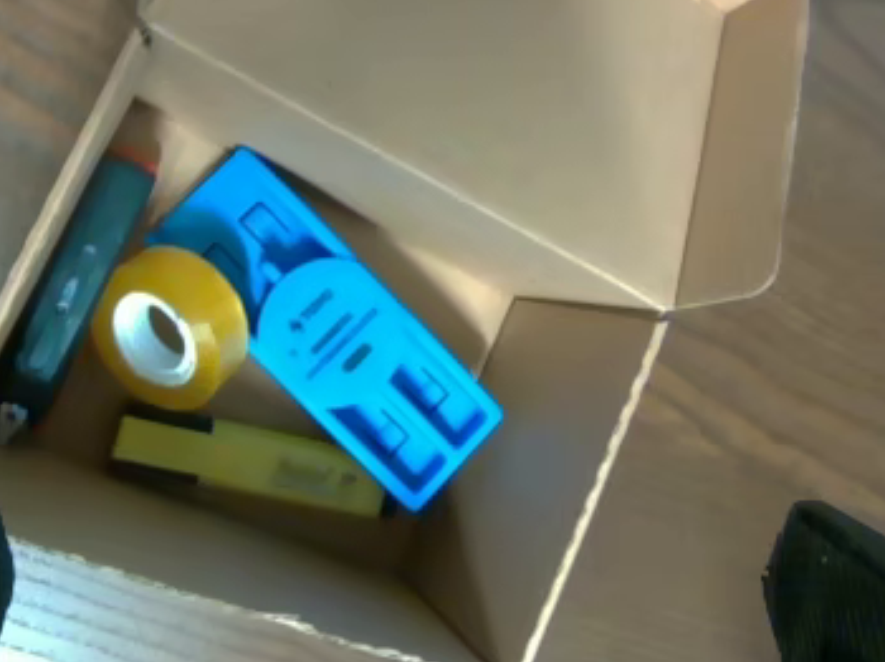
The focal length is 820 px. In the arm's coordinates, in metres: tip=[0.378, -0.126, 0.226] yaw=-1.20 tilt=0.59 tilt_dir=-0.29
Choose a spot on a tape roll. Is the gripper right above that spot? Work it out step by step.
Tape roll: pixel (170, 317)
Where the gripper would land: (154, 346)
Error right in the picture ≈ 0.004 m
Error up in the picture ≈ 0.011 m
Picture right, in the arm's axes = (cos(yaw), sin(yaw)) = (cos(-1.20), sin(-1.20)) = (0.362, -0.932)
Picture up, in the arm's axes = (-sin(yaw), cos(yaw)) = (0.932, 0.362)
Move = error right × picture right + error up × picture up = 0.004 × (0.362, -0.932) + 0.011 × (0.932, 0.362) = (0.012, 0.000) m
New position = tip + move = (0.378, -0.126) + (0.012, 0.000) = (0.390, -0.126) m
Distance to move = √(0.012² + 0.000²) = 0.012 m
Lined up (within 0.02 m)? 0.012 < 0.02, so yes
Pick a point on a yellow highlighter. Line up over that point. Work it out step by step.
Yellow highlighter: pixel (183, 451)
Where the gripper would land: (154, 346)
Error right in the picture ≈ 0.012 m
Error up in the picture ≈ -0.040 m
Picture right, in the arm's axes = (cos(yaw), sin(yaw)) = (cos(-1.20), sin(-1.20)) = (0.362, -0.932)
Picture up, in the arm's axes = (-sin(yaw), cos(yaw)) = (0.932, 0.362)
Move = error right × picture right + error up × picture up = 0.012 × (0.362, -0.932) + (-0.040) × (0.932, 0.362) = (-0.033, -0.026) m
New position = tip + move = (0.378, -0.126) + (-0.033, -0.026) = (0.345, -0.152) m
Distance to move = √((-0.033)² + (-0.026)²) = 0.042 m
Lined up before the move (within 0.02 m)? 0.042 ≥ 0.02, so no
